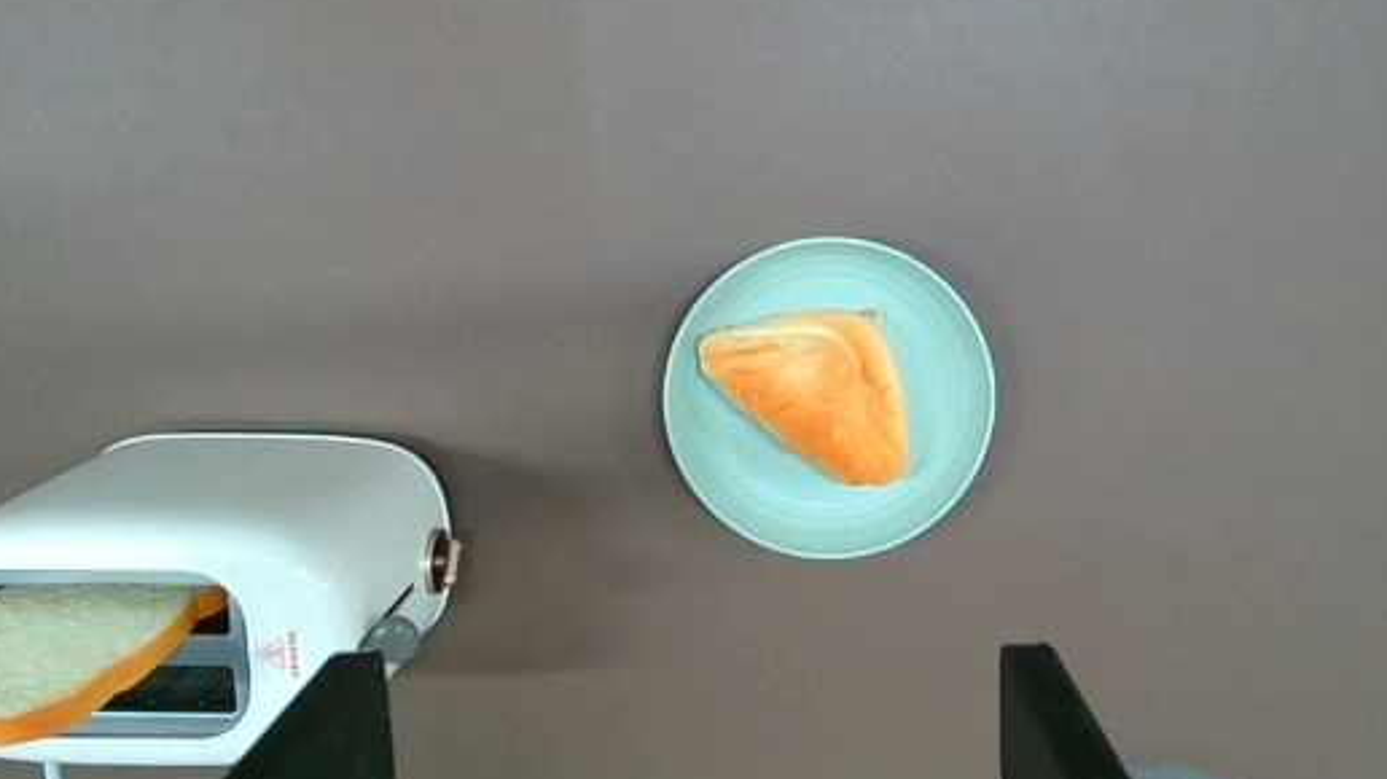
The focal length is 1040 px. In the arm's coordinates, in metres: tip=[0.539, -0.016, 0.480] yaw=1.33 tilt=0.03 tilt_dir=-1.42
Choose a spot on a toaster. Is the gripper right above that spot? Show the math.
Toaster: pixel (194, 538)
Spot straight below the gripper: (782, 261)
Error right in the image ≈ -0.287 m
Error up in the image ≈ -0.114 m
Image right, in the arm's axes = (cos(yaw), sin(yaw)) = (cos(1.33), sin(1.33)) = (0.238, 0.971)
Image up, in the arm's axes = (-sin(yaw), cos(yaw)) = (-0.971, 0.238)
Move = error right × image right + error up × image up = -0.287 × (0.238, 0.971) + (-0.114) × (-0.971, 0.238) = (0.042, -0.306) m
Goal = tip + move = (0.539, -0.016) + (0.042, -0.306) = (0.581, -0.322) m
Length of the move = √(0.042² + (-0.306)²) = 0.309 m
Lined up (within 0.02 m)? 0.309 ≥ 0.02, so no
